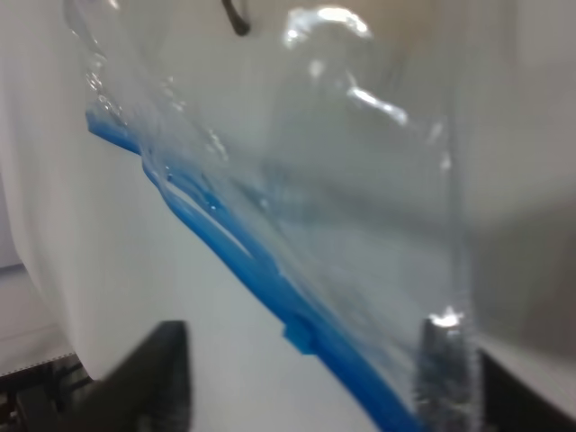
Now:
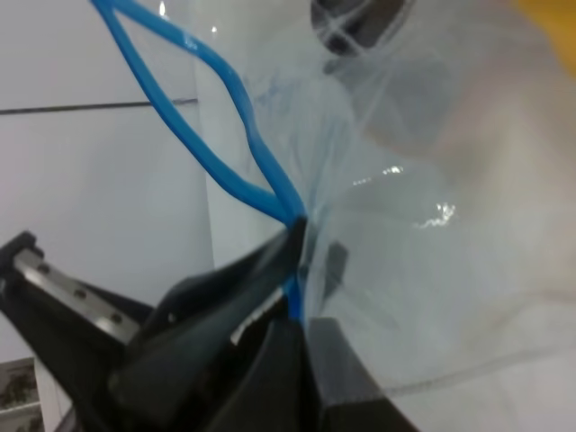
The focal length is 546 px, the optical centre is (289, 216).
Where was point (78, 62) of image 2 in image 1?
out of view
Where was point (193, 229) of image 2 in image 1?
out of view
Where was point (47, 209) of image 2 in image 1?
out of view
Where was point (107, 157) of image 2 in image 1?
out of view
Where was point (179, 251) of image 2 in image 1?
out of view
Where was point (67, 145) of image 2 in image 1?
out of view
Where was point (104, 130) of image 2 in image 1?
out of view
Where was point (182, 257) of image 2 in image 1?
out of view
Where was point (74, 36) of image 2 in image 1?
out of view
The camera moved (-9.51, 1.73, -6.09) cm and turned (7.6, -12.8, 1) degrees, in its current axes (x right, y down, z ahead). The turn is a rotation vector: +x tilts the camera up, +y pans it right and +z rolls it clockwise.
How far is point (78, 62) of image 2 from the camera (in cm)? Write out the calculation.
Match in image 1: out of view, so can't triangulate
Estimated depth: about 80.8 cm
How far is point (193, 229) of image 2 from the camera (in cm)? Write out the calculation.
Match in image 1: out of view, so can't triangulate
Estimated depth: about 93.2 cm
